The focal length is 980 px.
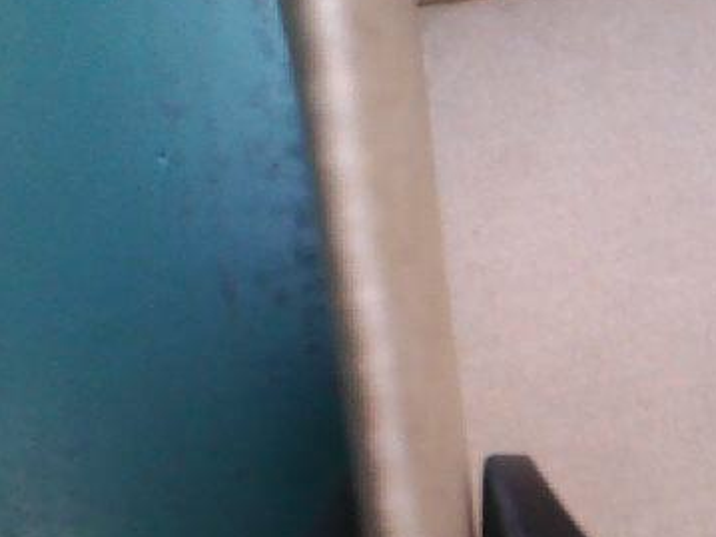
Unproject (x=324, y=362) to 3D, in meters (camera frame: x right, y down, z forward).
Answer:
(-0.006, 0.017, 0.184)

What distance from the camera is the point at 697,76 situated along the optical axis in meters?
0.175

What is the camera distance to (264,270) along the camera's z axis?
186mm

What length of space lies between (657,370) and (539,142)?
46 millimetres

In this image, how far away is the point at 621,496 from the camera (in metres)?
0.172

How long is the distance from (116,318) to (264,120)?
46 millimetres

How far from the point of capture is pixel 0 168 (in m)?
0.188

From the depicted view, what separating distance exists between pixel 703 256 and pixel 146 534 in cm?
11.3

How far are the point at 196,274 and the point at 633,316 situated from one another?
3.17 inches

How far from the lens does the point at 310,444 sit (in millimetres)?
183

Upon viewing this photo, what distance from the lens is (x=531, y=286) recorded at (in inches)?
6.94

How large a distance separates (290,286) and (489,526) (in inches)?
3.52

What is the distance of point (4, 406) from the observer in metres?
0.185

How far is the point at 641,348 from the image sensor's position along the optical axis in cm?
17.4

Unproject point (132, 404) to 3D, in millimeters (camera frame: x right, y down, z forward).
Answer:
(-41, 25, 184)

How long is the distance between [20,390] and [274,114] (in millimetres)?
68

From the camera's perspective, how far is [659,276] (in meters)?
0.175

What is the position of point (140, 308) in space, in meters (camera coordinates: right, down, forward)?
(-0.040, 0.007, 0.186)
